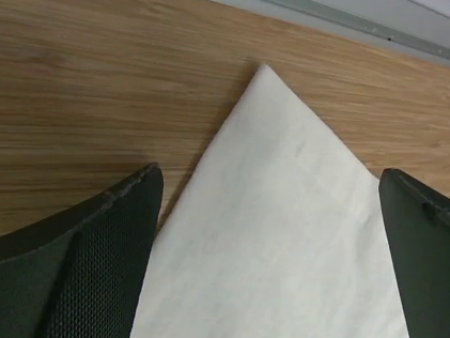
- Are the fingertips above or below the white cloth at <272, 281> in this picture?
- above
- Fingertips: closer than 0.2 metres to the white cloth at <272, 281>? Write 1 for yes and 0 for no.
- 1
